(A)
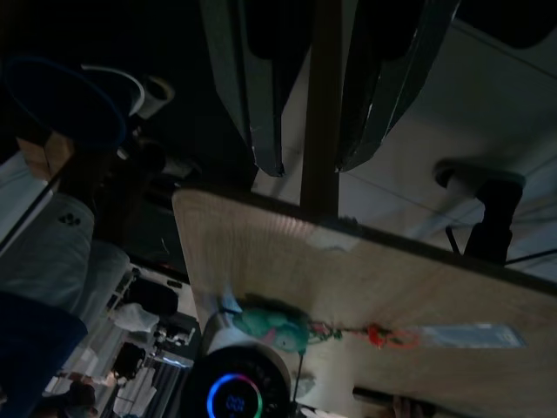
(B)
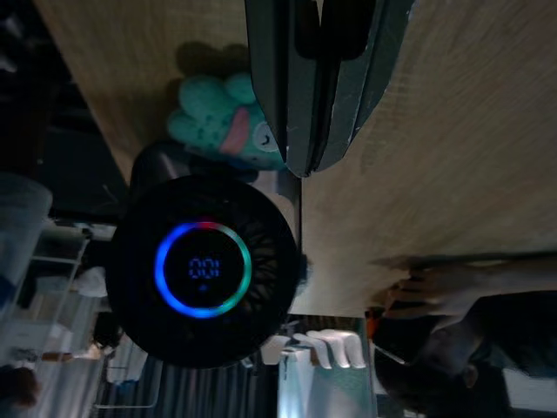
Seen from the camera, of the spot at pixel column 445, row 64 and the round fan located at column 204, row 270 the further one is the round fan located at column 204, row 270.
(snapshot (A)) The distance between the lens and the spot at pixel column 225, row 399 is forty-six centimetres.
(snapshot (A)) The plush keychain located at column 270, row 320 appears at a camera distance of forty-three centimetres.
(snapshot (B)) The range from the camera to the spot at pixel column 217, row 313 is twenty-six centimetres.
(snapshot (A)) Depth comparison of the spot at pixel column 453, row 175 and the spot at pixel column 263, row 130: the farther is the spot at pixel column 453, row 175.
